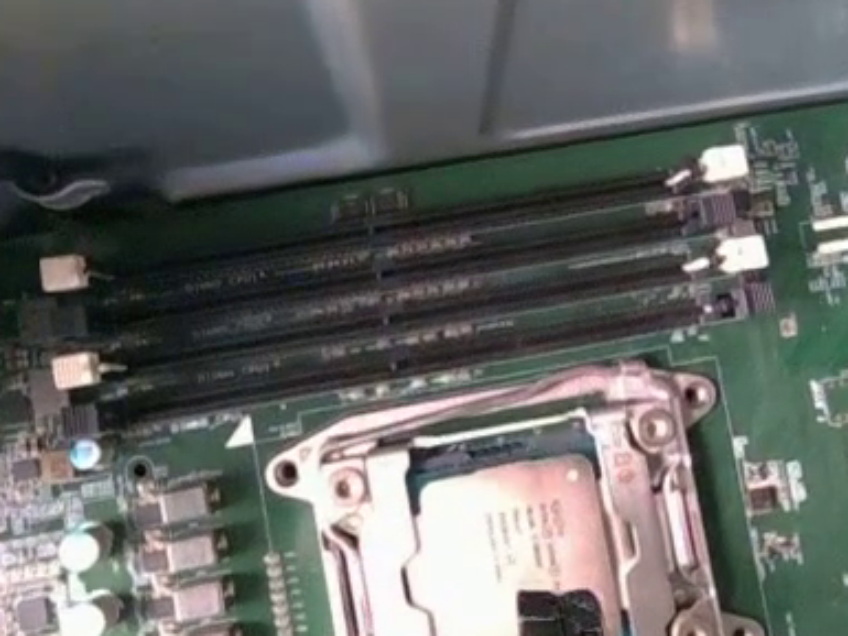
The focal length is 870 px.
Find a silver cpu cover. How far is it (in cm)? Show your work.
Location: (461, 500)
Opposite edges: (329, 587), (699, 514)
Size in the image = sqrt((699 - 329)^2 + (587 - 514)^2) = 377 px
Real size: about 8.2 cm
Distance = focal length * real size / size in the image = 870 * 8.2 / 377 = 18.9 cm
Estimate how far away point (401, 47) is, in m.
0.14
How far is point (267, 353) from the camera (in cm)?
19.5
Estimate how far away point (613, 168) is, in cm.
20.5
